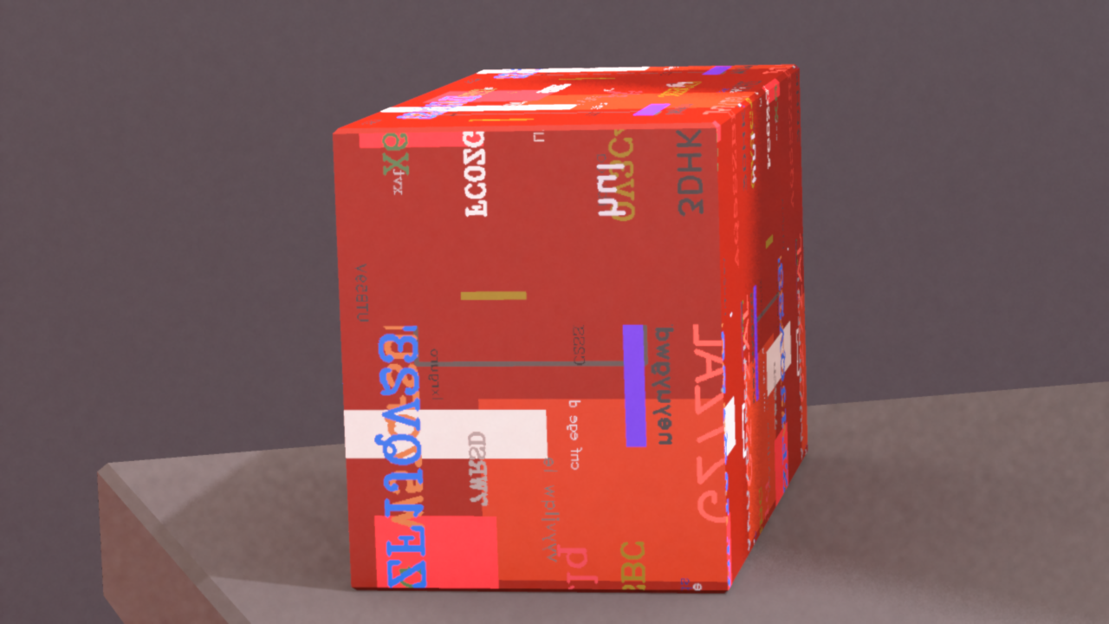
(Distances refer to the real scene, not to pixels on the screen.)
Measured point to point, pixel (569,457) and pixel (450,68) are 15 inches apart.
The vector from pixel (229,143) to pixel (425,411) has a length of 14 inches.
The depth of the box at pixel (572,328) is 23 inches.
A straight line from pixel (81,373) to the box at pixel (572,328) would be 15 inches long.
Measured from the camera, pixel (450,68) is 37 inches away.
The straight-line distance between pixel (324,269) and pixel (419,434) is 14 inches.
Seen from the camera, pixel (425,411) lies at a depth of 23 inches.
